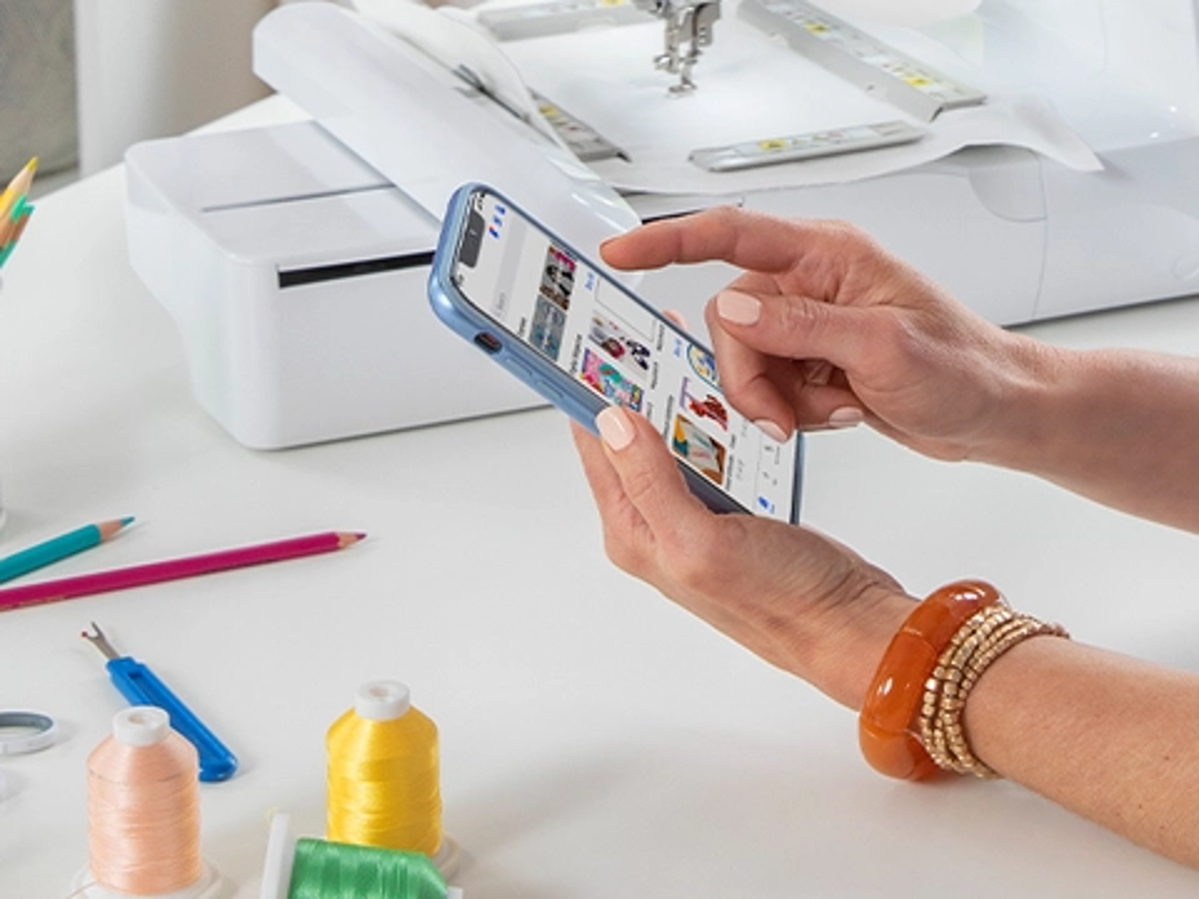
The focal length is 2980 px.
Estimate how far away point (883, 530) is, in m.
1.152
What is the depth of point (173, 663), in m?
1.032
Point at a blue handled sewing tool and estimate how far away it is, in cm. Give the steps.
Position in the image: (168, 702)
Edges: (83, 633), (231, 772)
Size in the image = √((231 - 83)² + (772 - 633)²) = 203 px
Actual size ≈ 6.9 cm
Depth = focal length · actual size / size in the image = 2980 · 6.9 / 203 = 101.3 cm
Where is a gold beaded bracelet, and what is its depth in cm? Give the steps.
Position in the image: (965, 677)
Edges: (932, 760), (1007, 608)
Size in the image = √((1007 - 932)² + (760 - 608)²) = 169 px
Actual size ≈ 5.5 cm
Depth = focal length · actual size / size in the image = 2980 · 5.5 / 169 = 97.0 cm
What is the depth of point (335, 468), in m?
1.186
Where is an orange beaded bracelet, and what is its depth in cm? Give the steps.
Position in the image: (910, 680)
Edges: (875, 767), (957, 583)
Size in the image = √((957 - 875)² + (767 - 583)²) = 201 px
Actual size ≈ 6.5 cm
Depth = focal length · actual size / size in the image = 2980 · 6.5 / 201 = 96.4 cm
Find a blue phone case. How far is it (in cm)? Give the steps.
Position in the image: (530, 358)
Edges: (435, 253), (795, 518)
Size in the image = √((795 - 435)² + (518 - 253)²) = 447 px
Actual size ≈ 14.8 cm
Depth = focal length · actual size / size in the image = 2980 · 14.8 / 447 = 98.7 cm
